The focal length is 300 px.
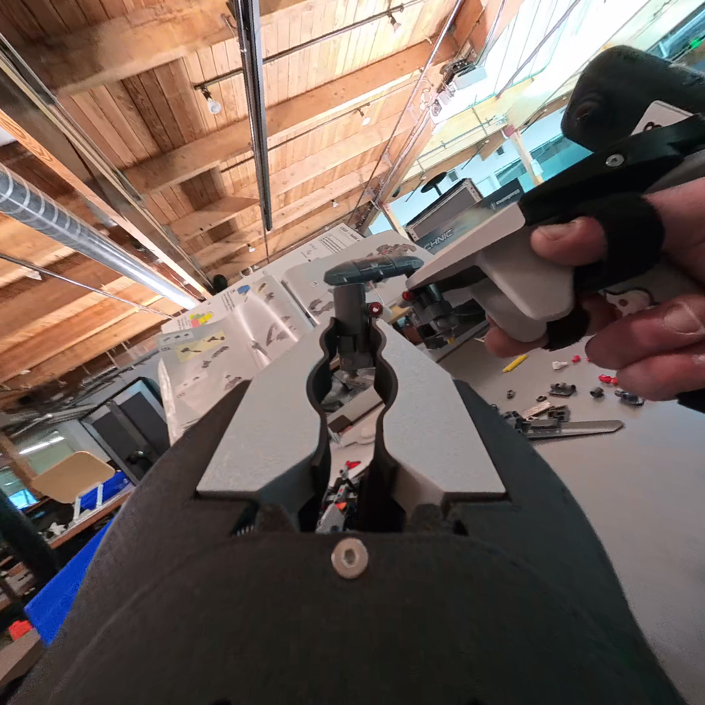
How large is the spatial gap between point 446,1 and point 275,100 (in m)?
2.326

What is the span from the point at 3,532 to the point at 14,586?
161.4 centimetres

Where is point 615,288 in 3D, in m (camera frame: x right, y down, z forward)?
(0.132, -0.032, 0.149)

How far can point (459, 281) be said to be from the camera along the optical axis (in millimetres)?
186

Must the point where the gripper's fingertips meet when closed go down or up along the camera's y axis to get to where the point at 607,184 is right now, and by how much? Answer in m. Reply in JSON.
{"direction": "up", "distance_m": 0.058}

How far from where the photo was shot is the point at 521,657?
4.0 centimetres

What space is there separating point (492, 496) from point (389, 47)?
521.2cm

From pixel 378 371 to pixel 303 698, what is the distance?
0.080 metres

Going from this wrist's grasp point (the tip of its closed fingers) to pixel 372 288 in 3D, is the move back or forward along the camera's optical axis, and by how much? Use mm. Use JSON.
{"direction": "forward", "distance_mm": 344}

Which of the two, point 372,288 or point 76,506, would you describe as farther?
point 76,506

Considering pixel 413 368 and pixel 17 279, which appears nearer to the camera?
pixel 413 368

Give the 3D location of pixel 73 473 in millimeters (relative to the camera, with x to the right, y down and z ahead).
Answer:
(-1544, 673, 1640)

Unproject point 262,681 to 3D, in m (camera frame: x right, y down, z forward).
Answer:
(-0.011, 0.042, 0.038)

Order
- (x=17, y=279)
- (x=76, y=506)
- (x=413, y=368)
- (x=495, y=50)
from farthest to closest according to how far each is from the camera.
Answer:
(x=495, y=50)
(x=17, y=279)
(x=76, y=506)
(x=413, y=368)

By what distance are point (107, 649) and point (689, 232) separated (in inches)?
8.06

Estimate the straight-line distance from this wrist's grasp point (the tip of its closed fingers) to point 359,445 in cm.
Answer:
37.6

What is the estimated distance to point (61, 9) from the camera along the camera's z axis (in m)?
1.799

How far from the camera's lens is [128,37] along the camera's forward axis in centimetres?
199.1

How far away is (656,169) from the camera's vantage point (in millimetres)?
125

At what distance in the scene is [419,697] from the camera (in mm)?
36

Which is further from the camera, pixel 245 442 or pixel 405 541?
pixel 245 442

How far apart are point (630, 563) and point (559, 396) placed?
0.607 feet

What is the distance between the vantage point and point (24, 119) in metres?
1.346

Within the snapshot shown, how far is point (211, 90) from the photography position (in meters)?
2.802

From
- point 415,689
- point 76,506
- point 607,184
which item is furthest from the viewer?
point 76,506

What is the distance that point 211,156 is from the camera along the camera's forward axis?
324.9 cm

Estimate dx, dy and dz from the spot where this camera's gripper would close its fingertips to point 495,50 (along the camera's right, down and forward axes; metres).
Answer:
(1.911, -4.015, 3.790)
